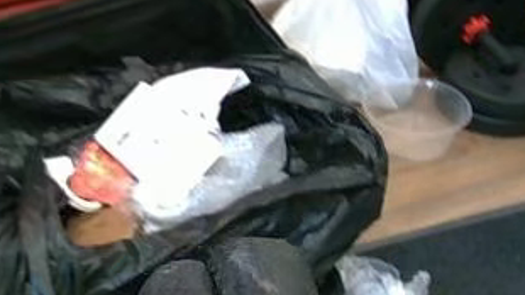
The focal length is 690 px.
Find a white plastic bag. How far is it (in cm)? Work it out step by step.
Location: (346, 21)
Opposite edges: (283, 5), (405, 5)
Apparent span = 405 - 283 = 122 px
Actual span ≈ 21.4 cm
Distance = focal length · actual span / apparent span = 690 · 21.4 / 122 = 121.0 cm
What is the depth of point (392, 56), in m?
1.204
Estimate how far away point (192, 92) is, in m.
0.874
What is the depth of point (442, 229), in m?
0.995
